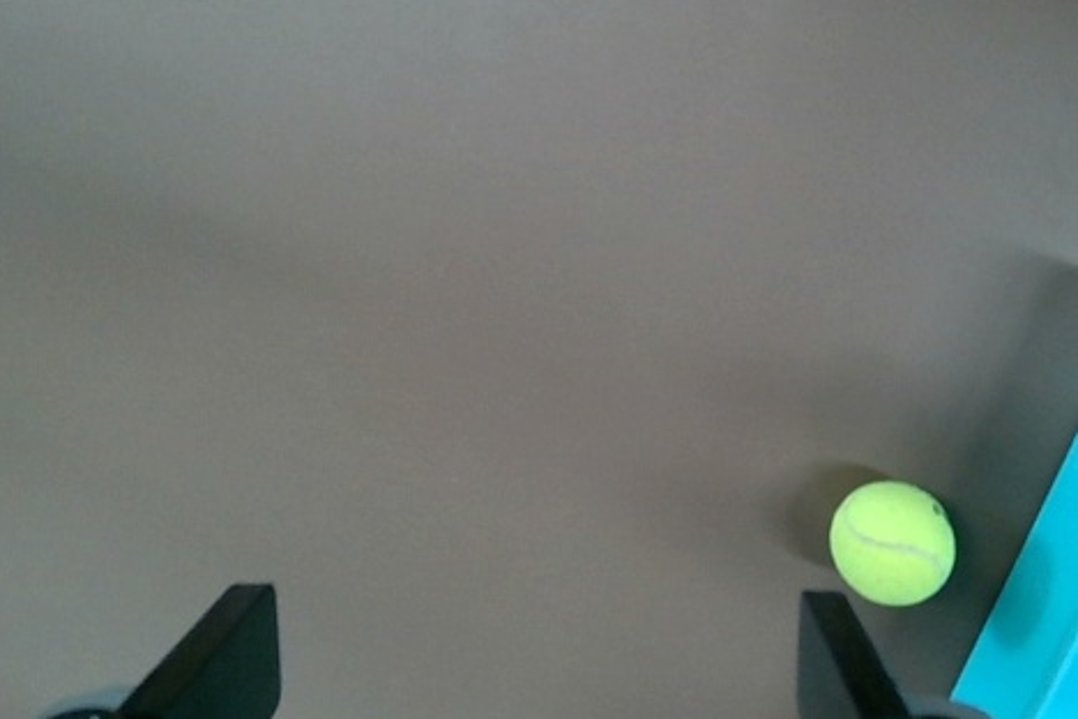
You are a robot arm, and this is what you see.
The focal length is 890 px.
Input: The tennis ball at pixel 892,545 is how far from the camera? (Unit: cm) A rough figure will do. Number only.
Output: 46
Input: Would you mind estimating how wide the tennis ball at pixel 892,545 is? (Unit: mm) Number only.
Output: 64
